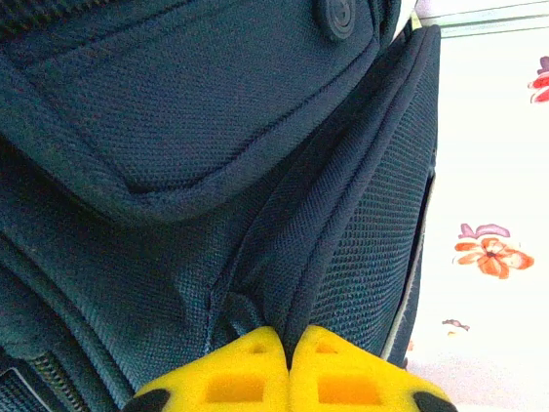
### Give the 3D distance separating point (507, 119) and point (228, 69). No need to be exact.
63 centimeters

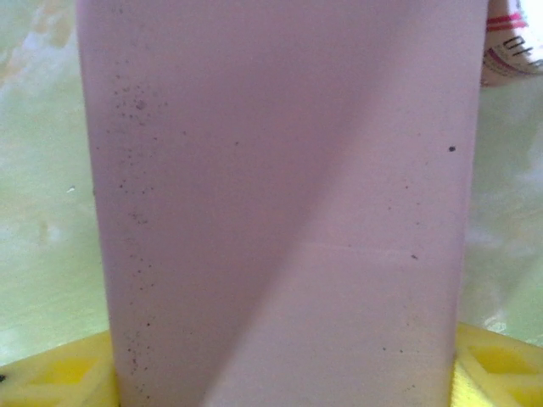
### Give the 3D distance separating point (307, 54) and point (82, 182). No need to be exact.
7 centimeters

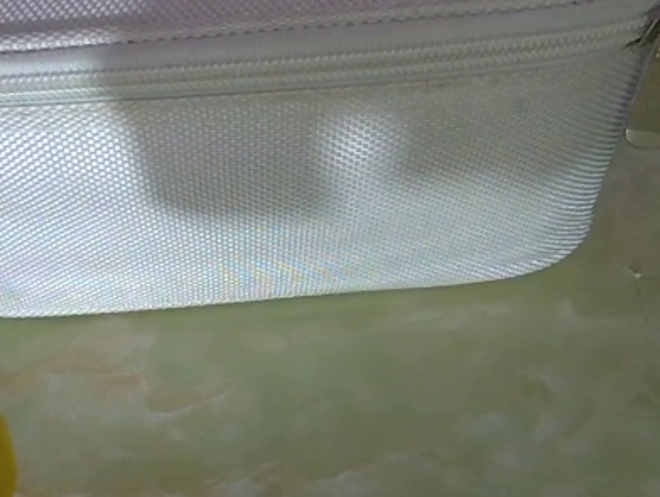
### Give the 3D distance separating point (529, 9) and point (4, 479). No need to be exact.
12 centimeters

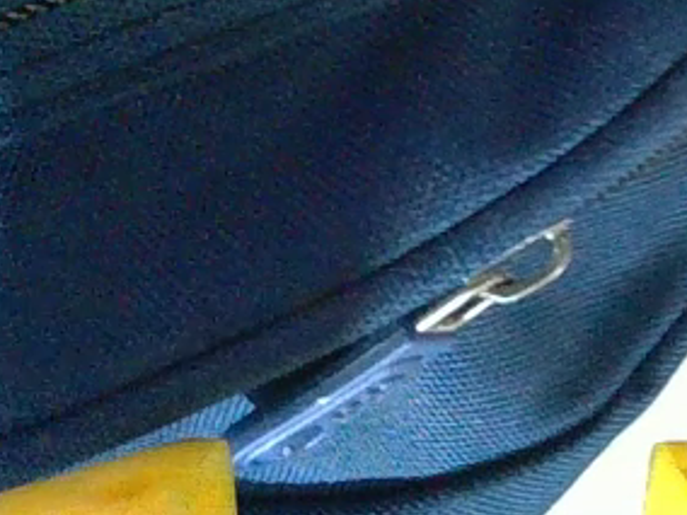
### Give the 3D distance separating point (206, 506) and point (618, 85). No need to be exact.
6 centimeters

